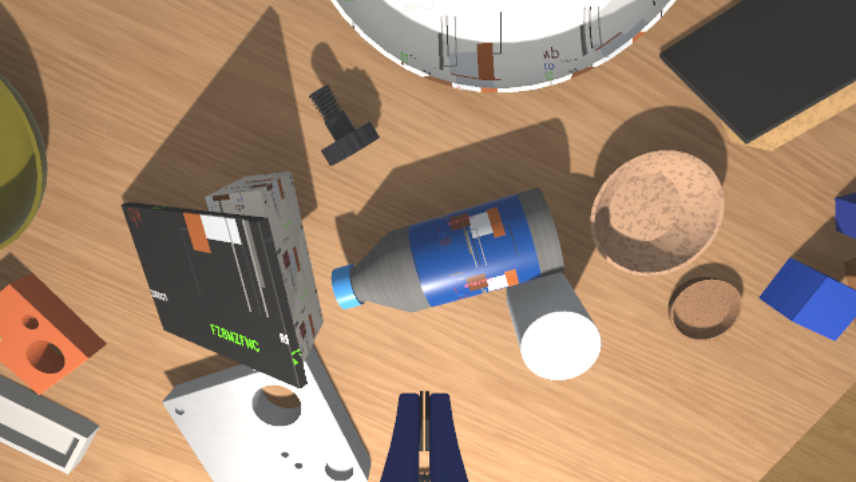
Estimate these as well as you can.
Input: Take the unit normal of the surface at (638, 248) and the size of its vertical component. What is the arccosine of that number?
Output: About 42°
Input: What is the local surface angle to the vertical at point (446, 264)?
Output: About 76°
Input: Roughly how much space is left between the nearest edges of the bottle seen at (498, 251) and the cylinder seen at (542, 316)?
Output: About 0.2 inches
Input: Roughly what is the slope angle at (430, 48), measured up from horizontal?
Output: About 30°
